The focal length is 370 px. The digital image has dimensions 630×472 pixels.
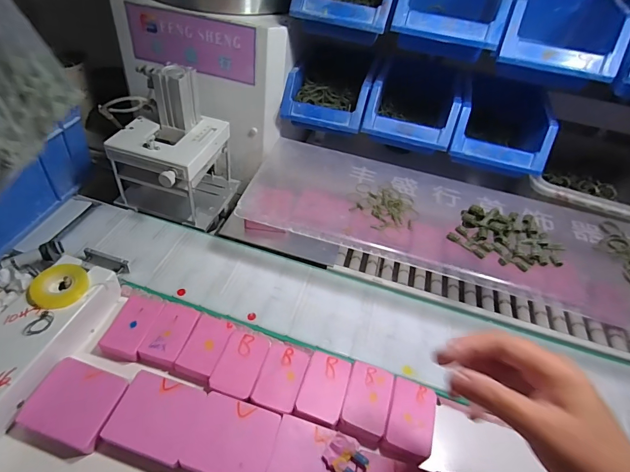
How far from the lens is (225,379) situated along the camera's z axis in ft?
1.248

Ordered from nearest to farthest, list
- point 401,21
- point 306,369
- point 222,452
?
point 222,452 < point 306,369 < point 401,21

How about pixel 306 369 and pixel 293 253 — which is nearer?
pixel 306 369

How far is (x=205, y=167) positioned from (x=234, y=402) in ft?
1.081

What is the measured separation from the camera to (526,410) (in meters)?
0.243

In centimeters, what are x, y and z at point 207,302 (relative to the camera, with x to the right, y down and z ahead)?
(-13.6, 8.3, 45.6)

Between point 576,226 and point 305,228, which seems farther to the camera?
point 576,226

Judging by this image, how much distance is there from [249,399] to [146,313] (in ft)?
0.519

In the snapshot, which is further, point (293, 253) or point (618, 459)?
point (293, 253)

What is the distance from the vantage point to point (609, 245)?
479 mm

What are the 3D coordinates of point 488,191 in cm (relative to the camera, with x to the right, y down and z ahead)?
(24.0, -6.1, 53.8)

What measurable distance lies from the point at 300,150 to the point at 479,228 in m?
0.263

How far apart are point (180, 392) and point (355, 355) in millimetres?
198

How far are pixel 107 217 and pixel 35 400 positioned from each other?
0.882 feet

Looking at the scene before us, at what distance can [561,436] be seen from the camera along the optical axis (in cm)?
23.1

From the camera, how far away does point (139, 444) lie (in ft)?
1.084

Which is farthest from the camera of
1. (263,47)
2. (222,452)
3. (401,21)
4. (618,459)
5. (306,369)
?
(263,47)

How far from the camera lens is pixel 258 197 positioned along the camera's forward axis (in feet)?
1.548

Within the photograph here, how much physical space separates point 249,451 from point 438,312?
0.950ft

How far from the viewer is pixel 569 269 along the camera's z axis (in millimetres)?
508

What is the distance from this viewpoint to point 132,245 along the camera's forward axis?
50.2 centimetres

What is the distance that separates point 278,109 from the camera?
574 mm

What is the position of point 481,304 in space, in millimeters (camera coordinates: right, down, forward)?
(229, 96, 536)
